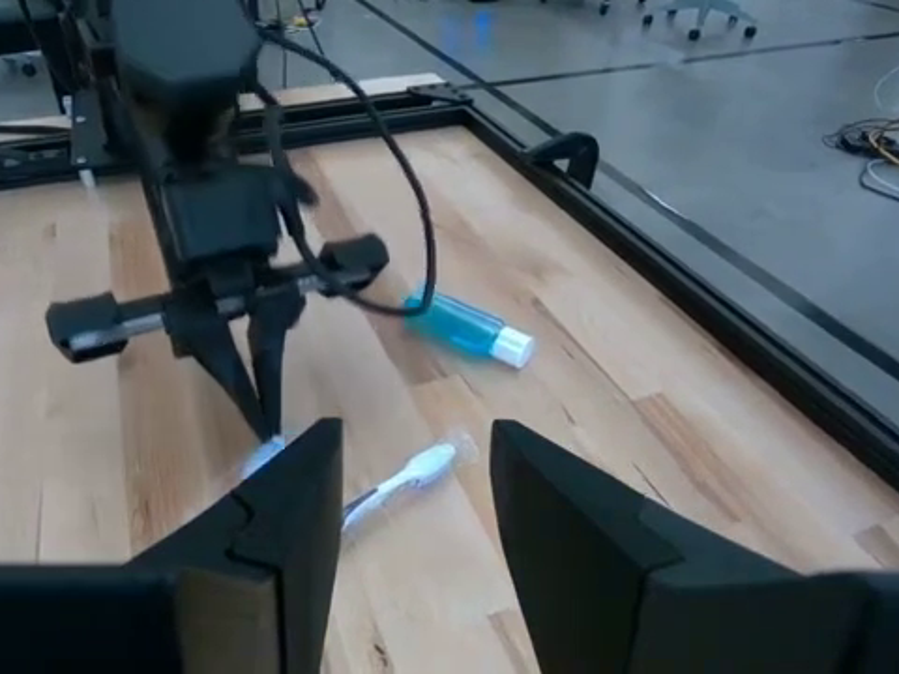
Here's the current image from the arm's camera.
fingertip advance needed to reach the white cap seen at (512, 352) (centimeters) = 27
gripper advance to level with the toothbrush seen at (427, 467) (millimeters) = 187
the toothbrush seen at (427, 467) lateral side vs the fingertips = right
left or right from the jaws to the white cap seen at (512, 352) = right
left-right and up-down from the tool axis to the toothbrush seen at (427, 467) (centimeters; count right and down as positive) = 3, 12
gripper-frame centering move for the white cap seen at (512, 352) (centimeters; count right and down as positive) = 9, 9
